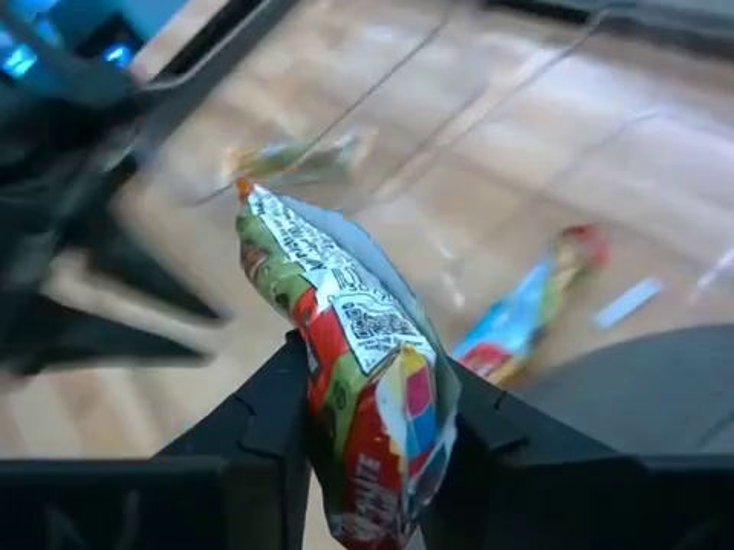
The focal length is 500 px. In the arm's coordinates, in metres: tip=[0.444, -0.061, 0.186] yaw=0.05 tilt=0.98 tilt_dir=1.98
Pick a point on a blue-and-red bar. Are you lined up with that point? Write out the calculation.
Blue-and-red bar: at (525, 312)
Where the gripper would land if lowered straight down: (362, 356)
Error right in the image ~ 0.027 m
Error up in the image ~ 0.077 m
Image right, in the arm's axes = (cos(yaw), sin(yaw)) = (cos(0.05), sin(0.05)) = (0.999, 0.050)
Image up, in the arm's axes = (-sin(yaw), cos(yaw)) = (-0.050, 0.999)
Move = error right * image right + error up * image up = 0.027 * (0.999, 0.050) + 0.077 * (-0.050, 0.999) = (0.023, 0.078) m
New position = tip + move = (0.444, -0.061) + (0.023, 0.078) = (0.467, 0.017) m
Length of the move = sqrt(0.023**2 + 0.078**2) = 0.081 m
Lined up (within 0.02 m)? 0.081 >= 0.02, so no
